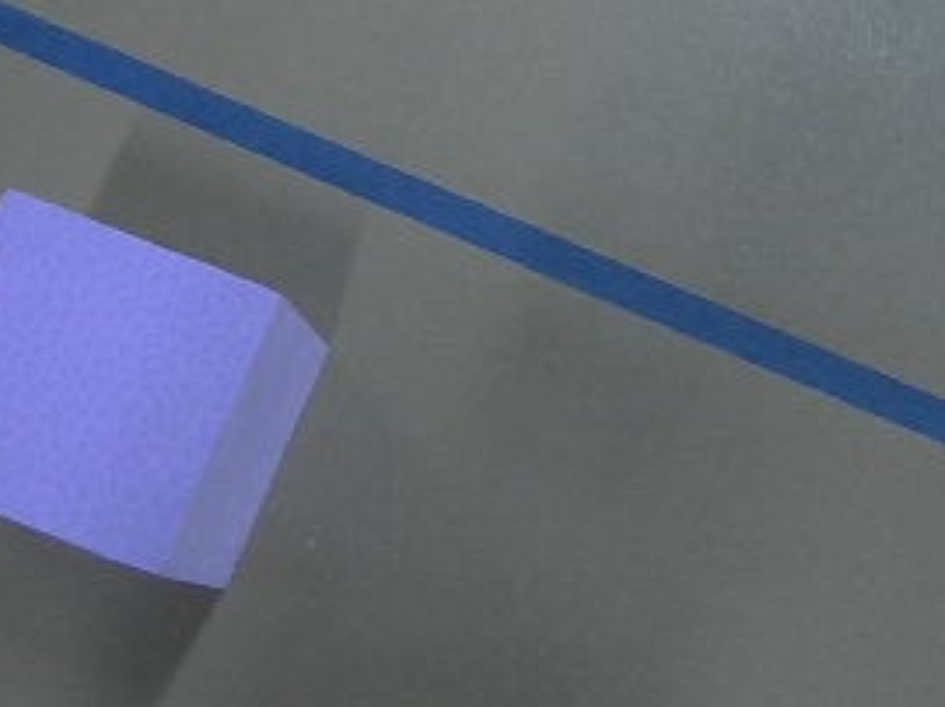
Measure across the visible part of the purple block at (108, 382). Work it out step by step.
Physical size ~ 6.0 cm
Endpoints: (49, 532), (162, 249)
Size in the image = sqrt((162 - 49)**2 + (532 - 249)**2) = 305 px
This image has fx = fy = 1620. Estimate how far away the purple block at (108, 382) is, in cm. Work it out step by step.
Depth = focal length * physical size / size in the image = 1620 * 6.0 / 305 = 31.9 cm
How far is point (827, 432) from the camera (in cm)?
38.7
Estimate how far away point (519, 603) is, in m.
0.375
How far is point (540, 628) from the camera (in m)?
0.374
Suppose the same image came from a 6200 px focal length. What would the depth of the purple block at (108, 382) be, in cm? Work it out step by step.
Depth = focal length * physical size / size in the image = 6200 * 6.0 / 305 = 122.0 cm
